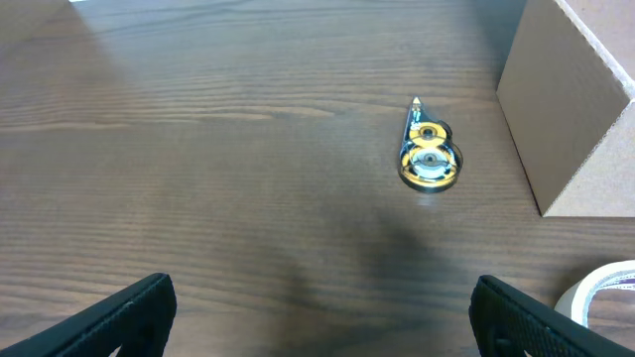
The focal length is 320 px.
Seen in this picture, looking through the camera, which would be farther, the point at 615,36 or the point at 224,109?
the point at 224,109

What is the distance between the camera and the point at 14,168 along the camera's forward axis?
322 millimetres

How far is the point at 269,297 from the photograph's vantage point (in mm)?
209

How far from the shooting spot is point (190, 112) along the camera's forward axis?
1.110 feet

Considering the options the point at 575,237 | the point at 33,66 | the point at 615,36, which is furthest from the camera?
the point at 33,66

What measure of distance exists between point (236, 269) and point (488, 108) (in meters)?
0.251

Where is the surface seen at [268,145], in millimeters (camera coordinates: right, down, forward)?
(-47, -31, 294)

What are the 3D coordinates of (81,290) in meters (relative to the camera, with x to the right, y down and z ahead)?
(-0.172, 0.080, 0.230)

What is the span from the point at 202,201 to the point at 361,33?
0.900ft

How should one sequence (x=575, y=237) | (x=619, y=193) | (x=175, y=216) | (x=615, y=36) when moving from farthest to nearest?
1. (x=175, y=216)
2. (x=575, y=237)
3. (x=619, y=193)
4. (x=615, y=36)

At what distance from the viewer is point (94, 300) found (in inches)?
8.79

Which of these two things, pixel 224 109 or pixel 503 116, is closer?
pixel 503 116

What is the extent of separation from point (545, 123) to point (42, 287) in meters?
0.370

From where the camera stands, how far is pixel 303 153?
282 mm

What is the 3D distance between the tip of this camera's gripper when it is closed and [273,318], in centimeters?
12.2

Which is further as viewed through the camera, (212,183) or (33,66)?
(33,66)

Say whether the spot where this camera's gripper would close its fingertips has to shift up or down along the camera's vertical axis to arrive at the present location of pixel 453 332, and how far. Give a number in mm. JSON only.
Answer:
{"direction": "down", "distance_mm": 54}

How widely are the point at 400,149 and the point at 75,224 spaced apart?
10.99 inches

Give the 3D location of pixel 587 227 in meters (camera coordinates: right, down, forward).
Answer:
(0.176, 0.032, 0.209)

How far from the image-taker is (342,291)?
0.675 ft

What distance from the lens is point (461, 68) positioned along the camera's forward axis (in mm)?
324

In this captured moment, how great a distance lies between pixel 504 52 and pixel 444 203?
0.205 metres

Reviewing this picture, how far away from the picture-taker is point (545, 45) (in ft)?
0.678

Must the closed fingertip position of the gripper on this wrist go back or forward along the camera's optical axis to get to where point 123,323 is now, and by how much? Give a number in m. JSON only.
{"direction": "back", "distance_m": 0.022}

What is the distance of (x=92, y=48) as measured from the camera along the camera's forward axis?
0.464 metres

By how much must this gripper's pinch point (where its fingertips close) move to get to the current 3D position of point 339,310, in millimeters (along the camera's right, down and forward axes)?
(13, 48, 103)

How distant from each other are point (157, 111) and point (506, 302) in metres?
0.364
